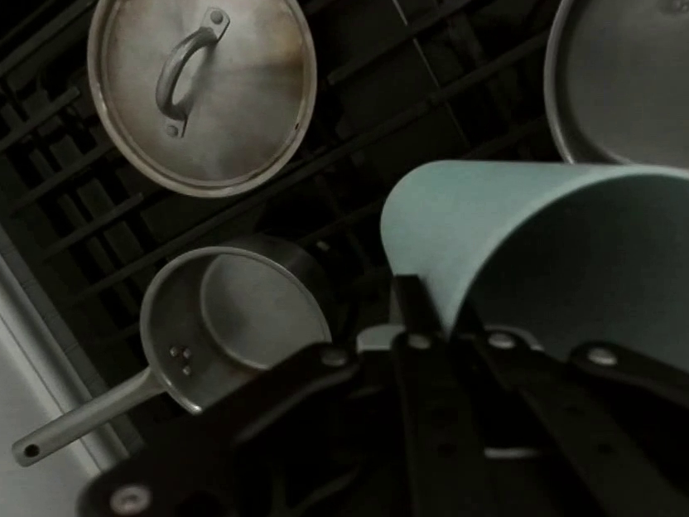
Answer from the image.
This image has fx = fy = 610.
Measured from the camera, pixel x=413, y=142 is 482 millimeters away.
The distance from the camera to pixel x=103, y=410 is 498 millimeters.
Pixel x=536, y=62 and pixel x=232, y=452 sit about 407 millimeters from each other.
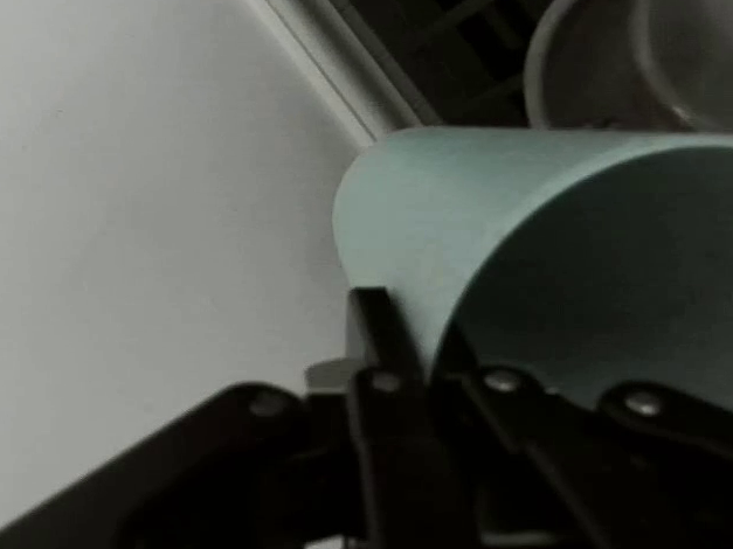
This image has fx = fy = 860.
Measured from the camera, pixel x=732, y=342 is 200 millimeters away.
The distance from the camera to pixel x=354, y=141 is 627 millimeters.
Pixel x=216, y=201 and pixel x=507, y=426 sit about 465 millimeters from each other.
